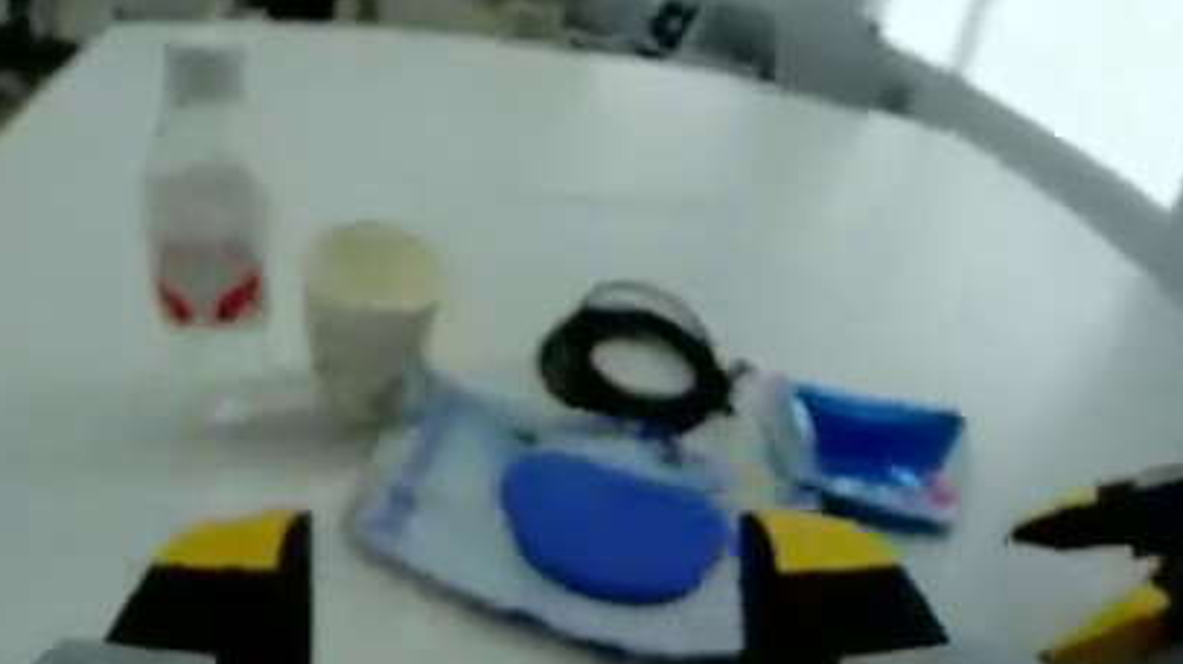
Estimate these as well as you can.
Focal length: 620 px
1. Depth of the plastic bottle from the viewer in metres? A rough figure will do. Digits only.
0.21
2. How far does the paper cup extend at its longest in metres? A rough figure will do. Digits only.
0.10
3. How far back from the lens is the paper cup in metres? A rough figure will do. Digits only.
0.27
